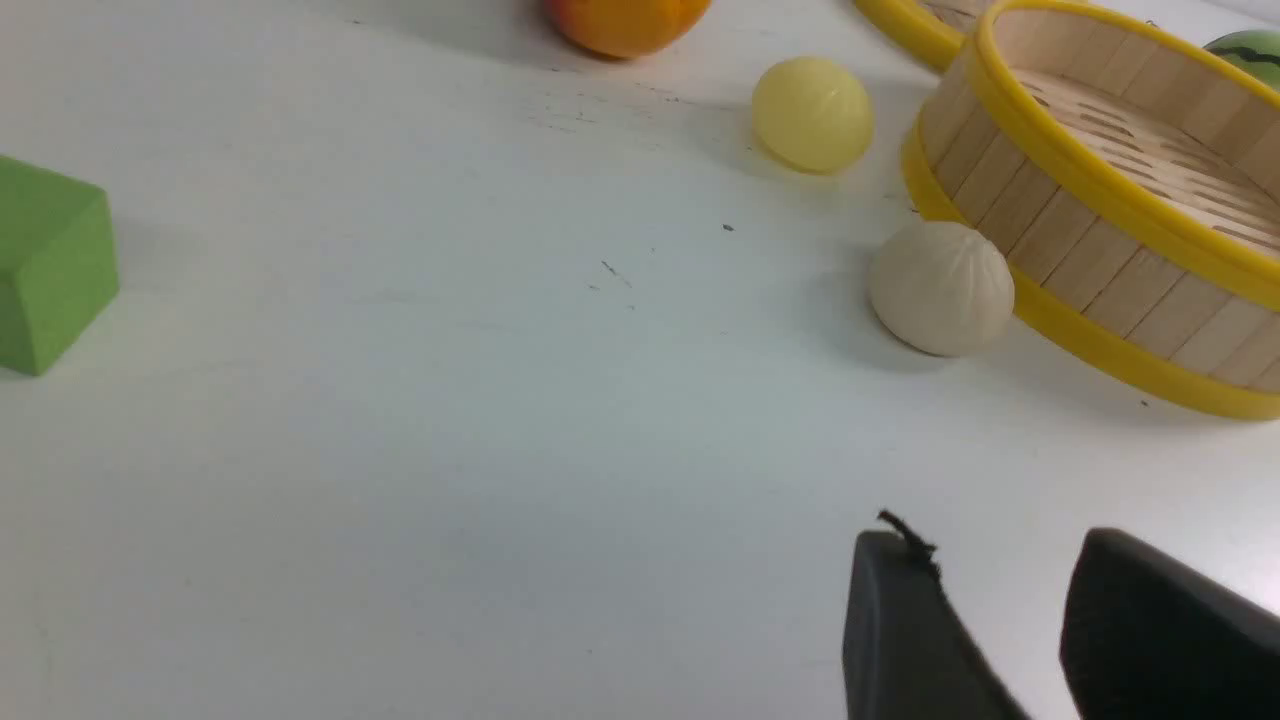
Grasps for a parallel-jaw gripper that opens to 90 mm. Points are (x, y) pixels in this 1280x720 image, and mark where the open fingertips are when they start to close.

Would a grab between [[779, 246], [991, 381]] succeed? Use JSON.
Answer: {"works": false, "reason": "slips"}

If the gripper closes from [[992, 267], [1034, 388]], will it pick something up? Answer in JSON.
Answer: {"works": false, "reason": "slips"}

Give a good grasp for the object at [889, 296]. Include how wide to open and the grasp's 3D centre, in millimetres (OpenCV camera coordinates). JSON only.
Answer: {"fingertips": [[828, 242], [1034, 374]], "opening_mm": 89, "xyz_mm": [105, -24, 336]}

